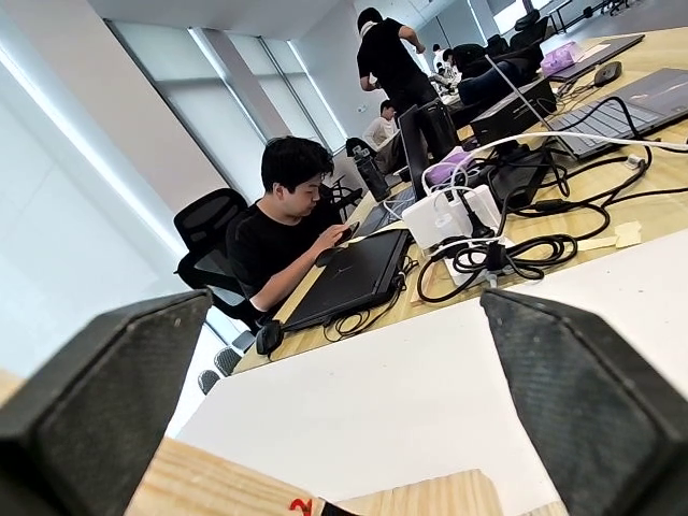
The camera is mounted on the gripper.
- In three-dimensional space, how far apart are the point at <577, 355> and the point at <473, 283> in centimeters? Just the number.
= 40.9
- In three-dimensional space, how far apart are the point at <564, 172> and the point at <481, 498> in centimeters? Just the number.
= 56.4
- In three-dimensional space, how far apart are the point at <472, 201> and the point at <528, 410> in centimeters? Just the number.
= 45.8
- Taking the point at <607, 306> as the reference, how far behind it is the point at <473, 283> in depth in centimeters? Just the number.
= 15.2
- The point at <481, 498> or the point at <472, 201>: which one is farther away from the camera?
= point at <472, 201>
- From the viewpoint of this shot, is the point at <564, 172> under 100 cm away? Reply YES or NO.
= YES
- Find the distance between the point at <528, 410> and the camera. I need it in centimeters. Just the number.
= 7.5
